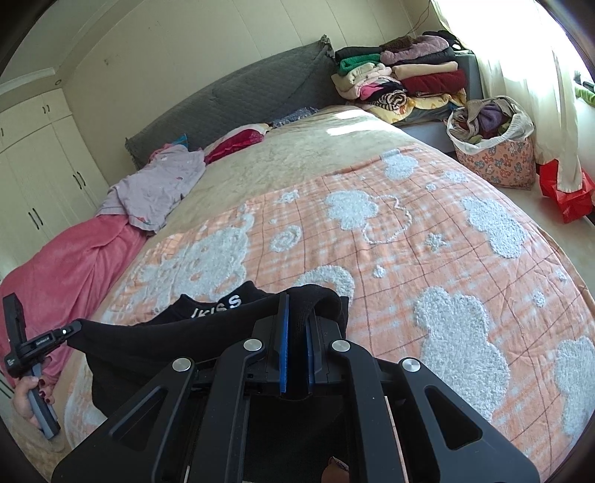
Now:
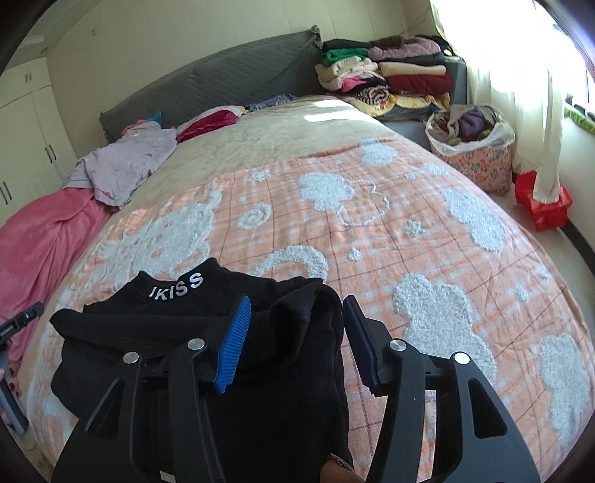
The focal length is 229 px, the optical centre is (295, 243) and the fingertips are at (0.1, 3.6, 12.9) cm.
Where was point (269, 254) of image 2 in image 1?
[301, 275]
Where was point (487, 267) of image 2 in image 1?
[505, 275]
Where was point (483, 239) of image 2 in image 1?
[502, 246]
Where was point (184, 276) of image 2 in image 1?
[223, 298]
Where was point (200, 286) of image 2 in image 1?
[239, 307]
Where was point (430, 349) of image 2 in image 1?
[445, 358]
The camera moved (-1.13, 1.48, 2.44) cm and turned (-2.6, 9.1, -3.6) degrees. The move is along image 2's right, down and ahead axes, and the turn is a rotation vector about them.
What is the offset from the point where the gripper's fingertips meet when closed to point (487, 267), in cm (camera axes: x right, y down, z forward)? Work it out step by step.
Same point in image 1: (505, 275)
Lens distortion: too large to triangulate
Depth ≈ 19.5 cm
Right of the camera ≈ 22.3 cm
Down from the camera ≈ 2.8 cm
Offset = (right, down, depth) - fingertips = (22.3, 2.8, 19.5) - (0.1, 3.6, 12.9) = (22.2, -0.8, 6.6) cm
Would the fingertips close on that exact spot? no
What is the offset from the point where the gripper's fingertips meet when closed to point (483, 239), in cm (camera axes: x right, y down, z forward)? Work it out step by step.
Same point in image 1: (502, 246)
Lens distortion: too large to triangulate
Depth ≈ 22.5 cm
Right of the camera ≈ 24.7 cm
Down from the camera ≈ -0.6 cm
Offset = (right, down, depth) - fingertips = (24.7, -0.6, 22.5) - (0.1, 3.6, 12.9) = (24.6, -4.2, 9.6) cm
Would the fingertips close on that exact spot? no
